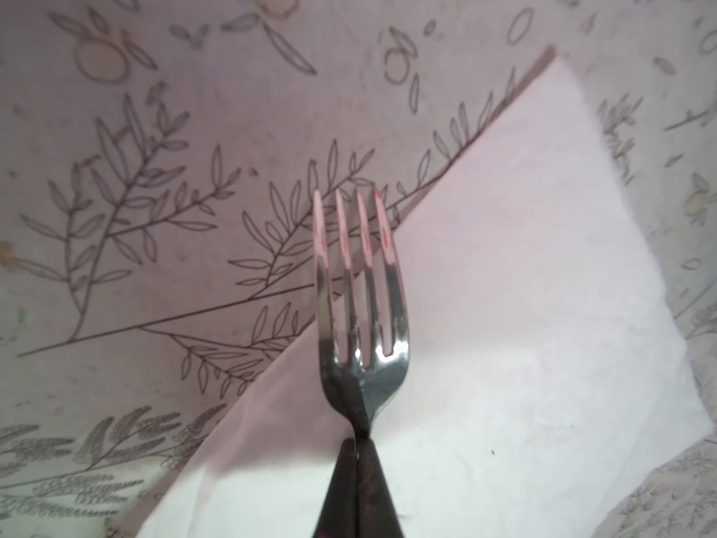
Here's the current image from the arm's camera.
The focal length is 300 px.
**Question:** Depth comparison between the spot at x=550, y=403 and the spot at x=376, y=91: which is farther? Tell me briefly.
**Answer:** It would be the spot at x=550, y=403.

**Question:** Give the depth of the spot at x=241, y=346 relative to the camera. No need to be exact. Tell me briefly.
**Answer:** Depth: 3 inches.

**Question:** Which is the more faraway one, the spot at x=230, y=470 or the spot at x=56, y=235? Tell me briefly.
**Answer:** The farther one is the spot at x=230, y=470.

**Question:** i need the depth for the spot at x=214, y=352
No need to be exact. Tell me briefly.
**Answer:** Estimated at 3 inches.

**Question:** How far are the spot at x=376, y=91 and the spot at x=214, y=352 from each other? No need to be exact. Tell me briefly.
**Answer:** The distance is about 3 inches.

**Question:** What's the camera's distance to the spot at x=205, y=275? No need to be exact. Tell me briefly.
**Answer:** I'd say 3 inches.

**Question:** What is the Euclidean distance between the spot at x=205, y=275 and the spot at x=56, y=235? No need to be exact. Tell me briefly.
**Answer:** Close to 1 inch.

